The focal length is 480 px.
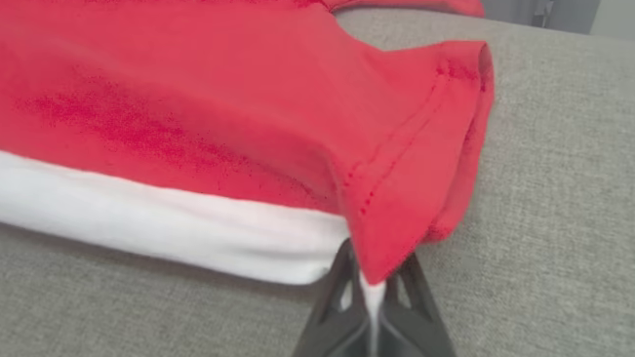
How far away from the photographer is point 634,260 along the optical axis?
15.0 cm

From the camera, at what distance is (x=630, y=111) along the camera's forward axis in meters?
0.171

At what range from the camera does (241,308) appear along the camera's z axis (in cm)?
15.2

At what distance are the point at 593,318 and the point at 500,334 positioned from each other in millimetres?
30

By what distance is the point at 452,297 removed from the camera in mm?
148

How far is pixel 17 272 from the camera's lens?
0.168 metres

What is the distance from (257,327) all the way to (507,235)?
3.43 inches

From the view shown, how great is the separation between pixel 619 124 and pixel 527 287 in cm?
7.5

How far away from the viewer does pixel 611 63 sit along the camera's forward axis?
0.186 m

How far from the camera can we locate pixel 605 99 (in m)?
0.175

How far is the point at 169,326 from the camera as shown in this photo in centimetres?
15.1

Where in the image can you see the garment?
(86, 60)

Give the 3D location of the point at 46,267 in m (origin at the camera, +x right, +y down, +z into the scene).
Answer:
(-0.089, 0.029, 0.168)

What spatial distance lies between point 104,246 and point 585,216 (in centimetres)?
16.6

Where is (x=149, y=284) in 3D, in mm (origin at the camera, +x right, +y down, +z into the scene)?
(-53, 34, 161)
